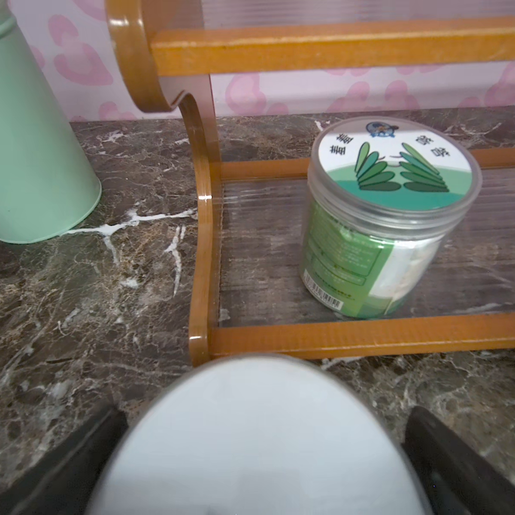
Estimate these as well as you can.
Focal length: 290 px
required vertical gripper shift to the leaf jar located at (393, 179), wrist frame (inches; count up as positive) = +2
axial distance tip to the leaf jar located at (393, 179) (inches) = 3
